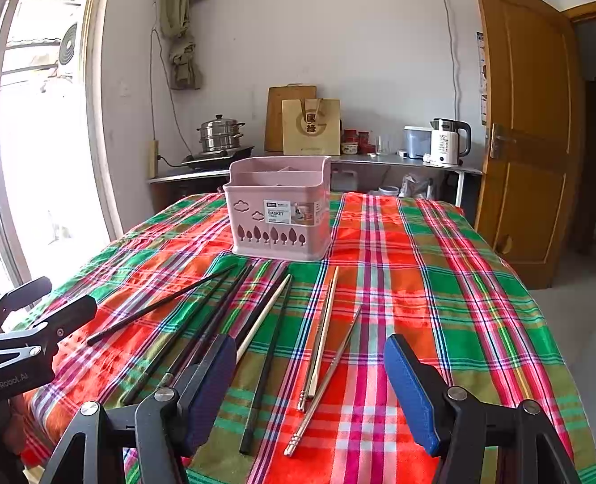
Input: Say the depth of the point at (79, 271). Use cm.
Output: 40.1 cm
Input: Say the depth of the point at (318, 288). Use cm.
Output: 33.1 cm
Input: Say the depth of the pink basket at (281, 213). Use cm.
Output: 38.0 cm
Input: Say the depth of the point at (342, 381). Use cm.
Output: 20.3 cm
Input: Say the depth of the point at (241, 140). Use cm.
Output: 176.5 cm
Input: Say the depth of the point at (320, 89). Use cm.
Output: 154.3 cm
